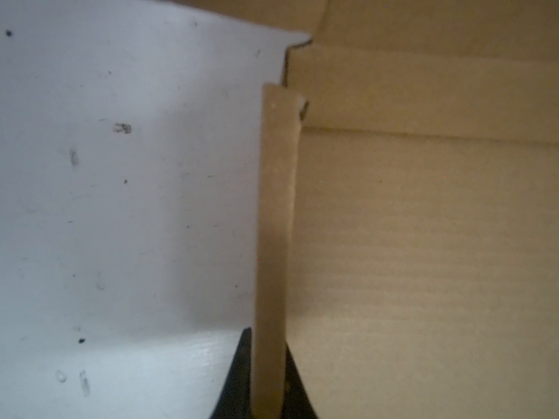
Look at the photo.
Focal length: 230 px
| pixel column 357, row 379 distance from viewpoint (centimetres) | 11.1 |
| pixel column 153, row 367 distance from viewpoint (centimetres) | 10.6 |
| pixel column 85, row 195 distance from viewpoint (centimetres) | 9.3 |
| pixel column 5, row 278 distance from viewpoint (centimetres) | 9.2 |
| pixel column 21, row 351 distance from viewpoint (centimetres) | 9.6 |
